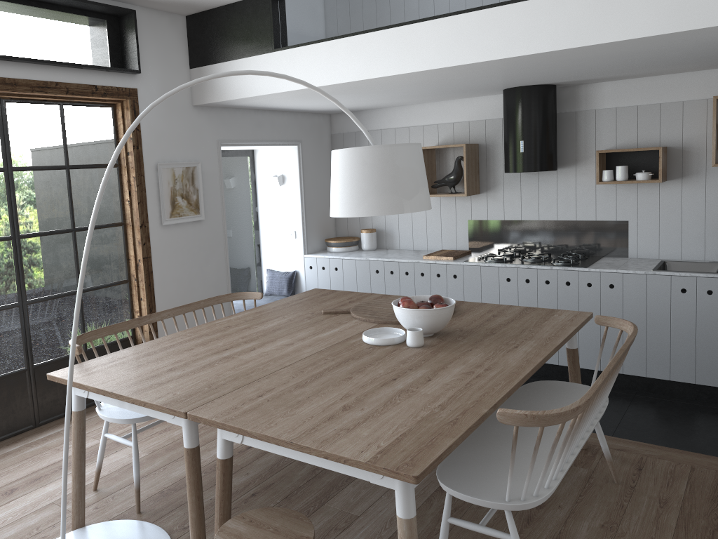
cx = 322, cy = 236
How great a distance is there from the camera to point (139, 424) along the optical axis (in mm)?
4069

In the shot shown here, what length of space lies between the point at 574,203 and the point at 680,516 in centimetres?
290

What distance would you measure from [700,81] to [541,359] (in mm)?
3130

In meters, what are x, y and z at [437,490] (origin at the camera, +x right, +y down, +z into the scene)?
(0.57, 1.25, 3.05)

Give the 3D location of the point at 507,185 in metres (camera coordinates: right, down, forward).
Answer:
(1.62, -0.45, 5.45)

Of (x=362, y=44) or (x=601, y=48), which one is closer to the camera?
(x=601, y=48)

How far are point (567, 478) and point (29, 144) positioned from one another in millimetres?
3733

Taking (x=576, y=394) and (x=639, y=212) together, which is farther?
(x=639, y=212)

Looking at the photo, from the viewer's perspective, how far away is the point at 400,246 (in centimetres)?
616

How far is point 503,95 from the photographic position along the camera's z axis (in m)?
5.05

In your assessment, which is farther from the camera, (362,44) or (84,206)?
(84,206)

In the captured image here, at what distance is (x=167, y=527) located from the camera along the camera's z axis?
285cm

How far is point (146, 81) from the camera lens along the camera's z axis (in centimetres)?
459

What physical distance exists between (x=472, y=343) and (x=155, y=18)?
133 inches

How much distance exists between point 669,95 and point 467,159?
5.19ft

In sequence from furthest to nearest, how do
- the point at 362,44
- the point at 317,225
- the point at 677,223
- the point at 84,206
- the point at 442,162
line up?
the point at 317,225
the point at 442,162
the point at 677,223
the point at 84,206
the point at 362,44

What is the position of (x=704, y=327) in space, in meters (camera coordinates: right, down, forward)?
(2.59, 0.62, 4.20)

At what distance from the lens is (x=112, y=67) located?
4279mm

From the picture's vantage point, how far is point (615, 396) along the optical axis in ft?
14.6

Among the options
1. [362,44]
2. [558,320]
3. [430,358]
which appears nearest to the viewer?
[430,358]

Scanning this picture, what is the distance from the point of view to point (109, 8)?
4.26 meters

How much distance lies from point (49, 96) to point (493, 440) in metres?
3.40

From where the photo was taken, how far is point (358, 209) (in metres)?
2.57
